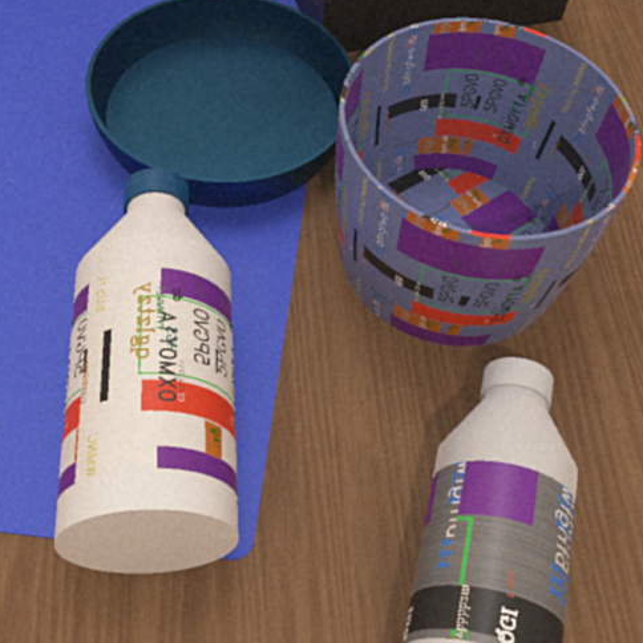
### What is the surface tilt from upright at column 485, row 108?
Approximately 6 deg.

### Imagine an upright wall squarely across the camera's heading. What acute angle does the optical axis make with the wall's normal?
Approximately 57 deg.

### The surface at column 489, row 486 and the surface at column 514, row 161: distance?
Approximately 0.205 metres.

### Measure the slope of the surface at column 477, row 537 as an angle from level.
Approximately 24 deg.

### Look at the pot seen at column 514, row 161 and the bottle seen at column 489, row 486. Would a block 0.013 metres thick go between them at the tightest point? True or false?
True.

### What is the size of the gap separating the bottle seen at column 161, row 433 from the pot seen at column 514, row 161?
Approximately 0.057 metres.

